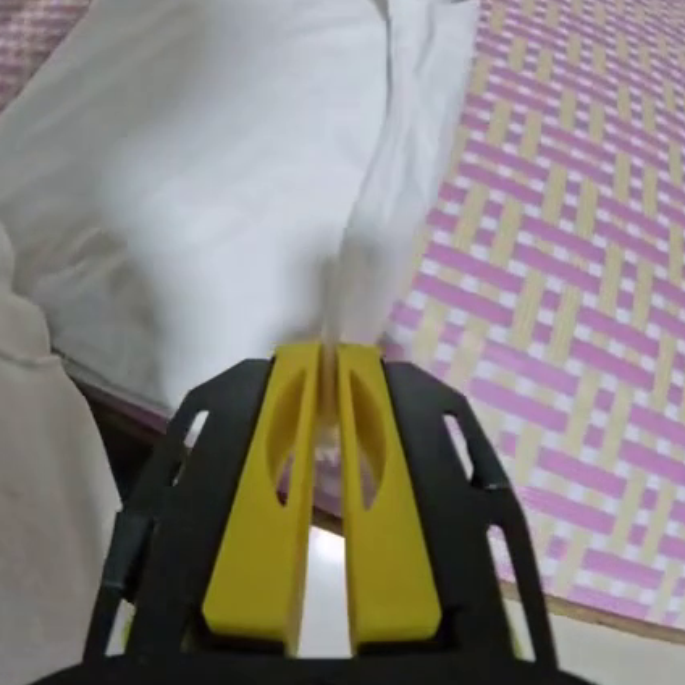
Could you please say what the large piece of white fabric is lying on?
The white fabric is lying on a woven, patterned mat.
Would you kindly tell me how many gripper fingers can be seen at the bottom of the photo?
There are two gripper fingers visible.
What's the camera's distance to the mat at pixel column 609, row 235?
~40.2 cm
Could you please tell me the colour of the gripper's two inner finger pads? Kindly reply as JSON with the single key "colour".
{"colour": "yellow"}
